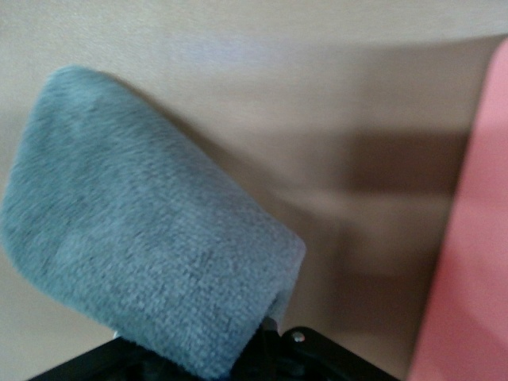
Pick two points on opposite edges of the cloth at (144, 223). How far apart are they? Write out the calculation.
Physical span ≈ 8.0 cm
Edge pixels: (76, 310), (202, 152)
Span in pixels = √((202 − 76)² + (310 − 152)²) = 202 px
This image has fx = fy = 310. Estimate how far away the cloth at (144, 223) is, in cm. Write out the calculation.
Depth = focal length × physical span / span in pixels = 310 × 8.0 / 202 = 12.3 cm
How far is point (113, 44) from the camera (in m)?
0.14
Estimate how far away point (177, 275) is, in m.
0.11
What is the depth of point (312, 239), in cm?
16.3
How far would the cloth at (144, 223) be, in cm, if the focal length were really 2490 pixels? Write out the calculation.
Depth = focal length × physical span / span in pixels = 2490 × 8.0 / 202 = 98.6 cm
